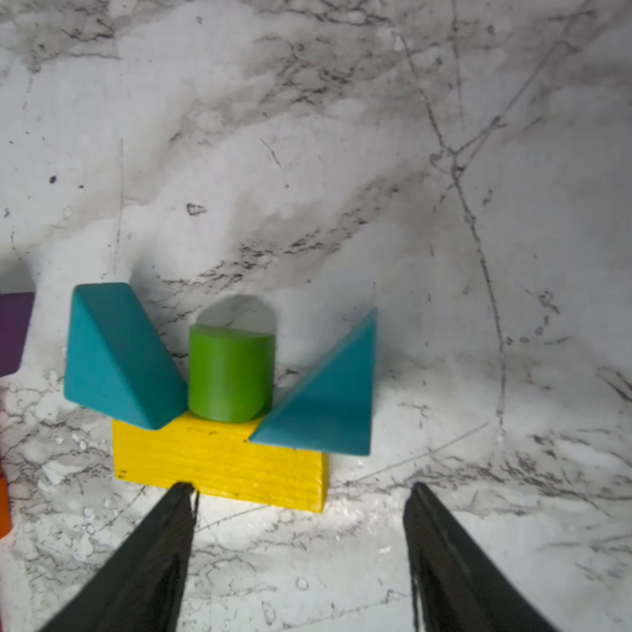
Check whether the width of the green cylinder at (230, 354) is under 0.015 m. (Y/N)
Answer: N
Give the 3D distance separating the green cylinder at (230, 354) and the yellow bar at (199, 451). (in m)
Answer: 0.040 m
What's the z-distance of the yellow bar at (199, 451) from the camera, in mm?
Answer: 139 mm
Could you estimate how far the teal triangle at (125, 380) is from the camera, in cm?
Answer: 12.8 cm
